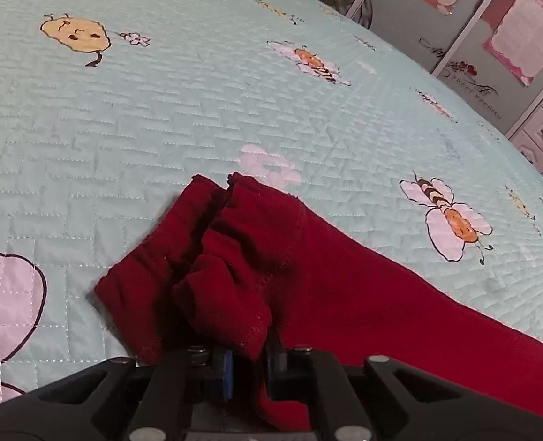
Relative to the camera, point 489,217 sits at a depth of 0.494 m.
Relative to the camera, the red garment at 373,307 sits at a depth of 0.208 m.
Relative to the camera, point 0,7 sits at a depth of 0.285 m.
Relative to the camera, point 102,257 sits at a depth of 0.159 m.
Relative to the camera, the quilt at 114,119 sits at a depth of 0.231 m.
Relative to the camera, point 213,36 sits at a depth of 0.434 m.
